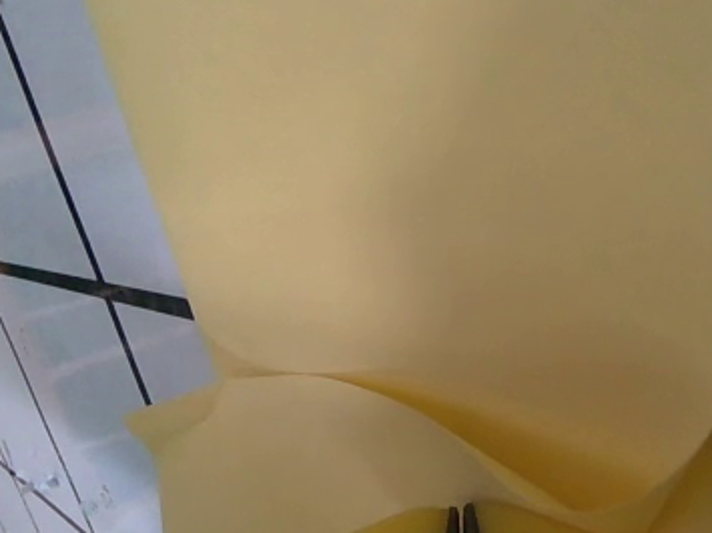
- Distance from camera: which is greater, the spot at pixel column 75, row 107 or the spot at pixel column 492, row 303?
- The spot at pixel column 75, row 107.
- If I drew a straight line from the spot at pixel column 75, row 107 to the spot at pixel column 492, row 303, how long would it be (mm)?
- Approx. 91 millimetres.
- Is it the case that the spot at pixel column 207, row 487 is closer to the camera than the spot at pixel column 426, row 337?
- No.
- camera to the spot at pixel column 179, row 95 longer than camera to the spot at pixel column 674, row 243?
- Yes.
- what depth is the spot at pixel column 175, row 457 at
Use mm.
- Approx. 153 millimetres.
- Estimate the distance that separates the spot at pixel column 179, row 95 and the spot at pixel column 426, row 337. Use mm.
- Approx. 50 millimetres.
- Please give distance of the spot at pixel column 674, row 243 from the spot at pixel column 175, row 457. Use mm.
- Approx. 116 millimetres.
